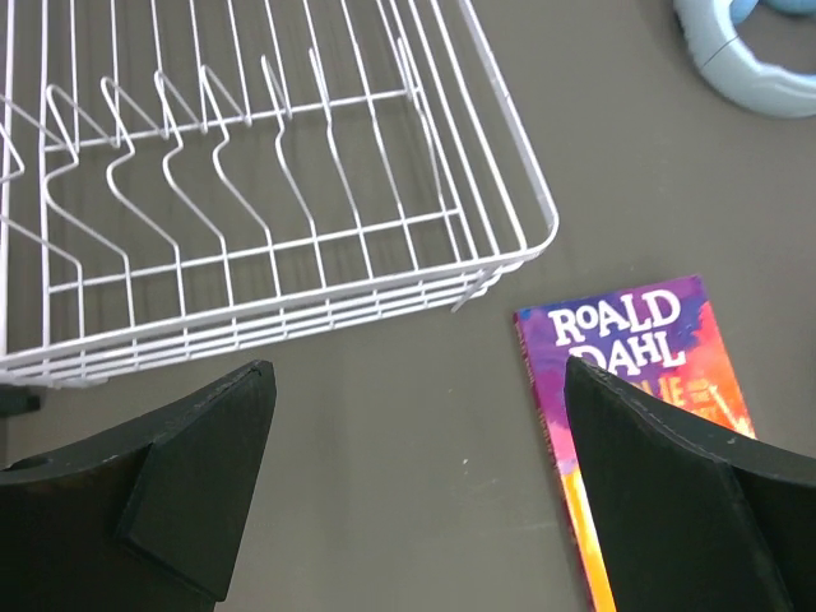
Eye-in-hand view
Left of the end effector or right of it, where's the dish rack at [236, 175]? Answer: Left
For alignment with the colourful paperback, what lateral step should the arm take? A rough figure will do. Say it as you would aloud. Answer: Six inches right
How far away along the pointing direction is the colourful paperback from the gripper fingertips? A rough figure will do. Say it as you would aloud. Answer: Five inches
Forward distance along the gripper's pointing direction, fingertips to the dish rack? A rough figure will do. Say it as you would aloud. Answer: Nine inches
